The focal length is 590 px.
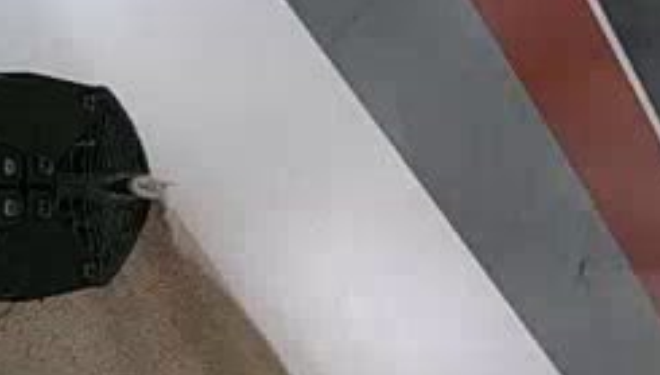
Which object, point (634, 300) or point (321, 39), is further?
point (634, 300)

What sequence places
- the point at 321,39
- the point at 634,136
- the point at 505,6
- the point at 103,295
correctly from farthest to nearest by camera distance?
the point at 634,136 → the point at 505,6 → the point at 321,39 → the point at 103,295

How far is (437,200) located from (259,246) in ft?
4.512

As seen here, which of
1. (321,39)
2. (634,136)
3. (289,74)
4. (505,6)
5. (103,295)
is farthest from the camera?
(634,136)

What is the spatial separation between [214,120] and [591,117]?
2395 mm

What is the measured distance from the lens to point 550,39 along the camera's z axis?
2.307 metres

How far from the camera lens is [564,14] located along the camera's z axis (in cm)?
243.4

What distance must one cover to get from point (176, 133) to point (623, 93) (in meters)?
2.808

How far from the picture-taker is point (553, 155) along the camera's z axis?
2.146 metres

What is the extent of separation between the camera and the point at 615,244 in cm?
234.4

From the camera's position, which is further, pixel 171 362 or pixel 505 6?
pixel 505 6

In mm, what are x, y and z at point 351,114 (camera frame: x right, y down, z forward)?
(15, -49, 393)

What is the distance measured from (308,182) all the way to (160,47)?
0.387 ft

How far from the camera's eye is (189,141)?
327 millimetres

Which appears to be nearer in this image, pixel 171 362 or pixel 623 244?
pixel 171 362

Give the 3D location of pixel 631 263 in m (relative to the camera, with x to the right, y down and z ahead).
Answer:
(1.265, 0.316, 2.409)

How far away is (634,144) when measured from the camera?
2653 mm

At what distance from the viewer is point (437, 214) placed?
1.402ft

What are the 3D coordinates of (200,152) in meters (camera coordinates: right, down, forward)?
(-0.073, -0.020, 0.330)

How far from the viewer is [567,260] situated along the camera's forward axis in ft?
6.792

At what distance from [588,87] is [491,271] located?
114.1 centimetres

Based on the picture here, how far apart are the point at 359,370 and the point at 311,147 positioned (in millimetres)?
146

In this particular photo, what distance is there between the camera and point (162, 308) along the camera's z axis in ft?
0.991
